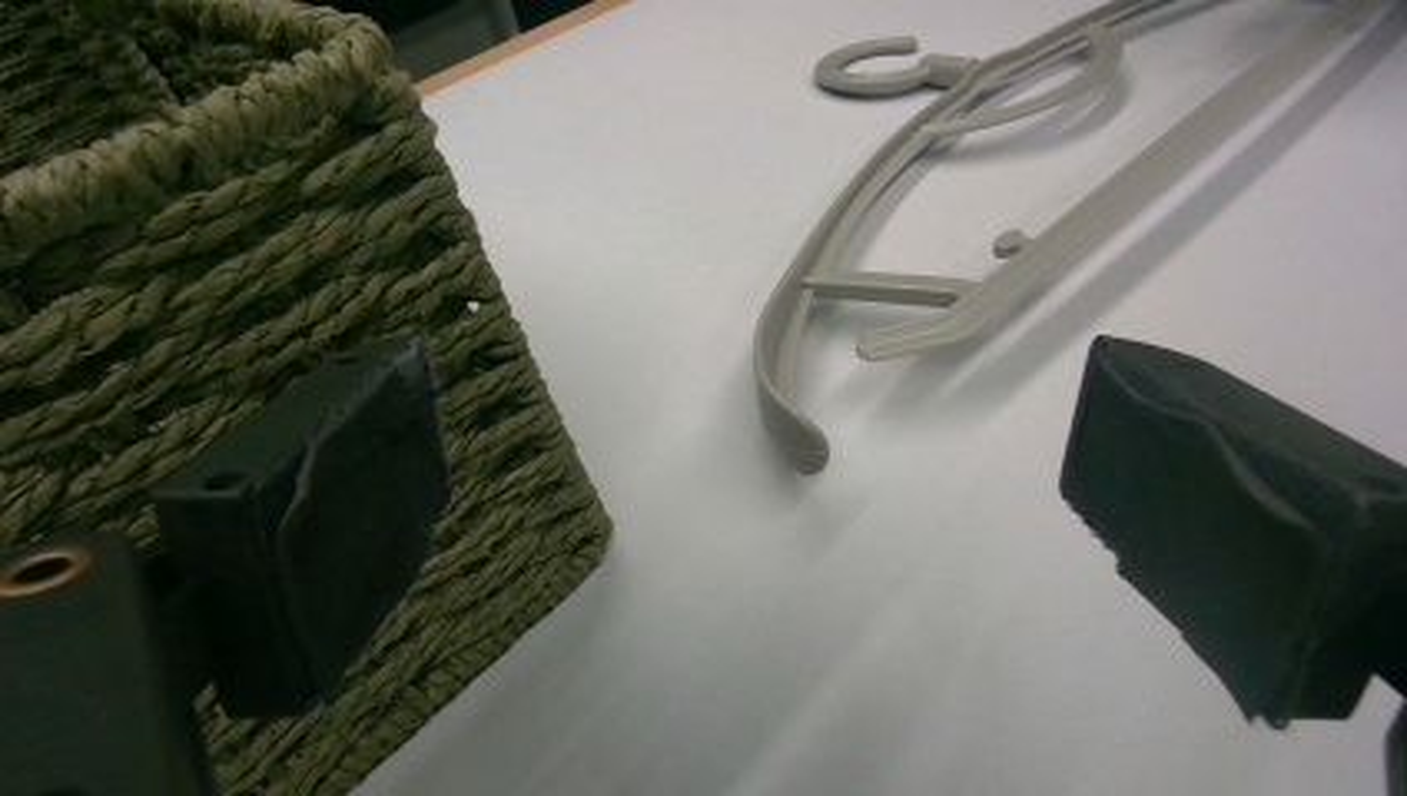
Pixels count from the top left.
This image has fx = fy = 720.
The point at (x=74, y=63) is 7 centimeters above the tabletop.
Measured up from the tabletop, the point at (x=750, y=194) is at 0 centimeters.
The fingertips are 6 centimeters off the tabletop.
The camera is 14 centimeters above the tabletop.
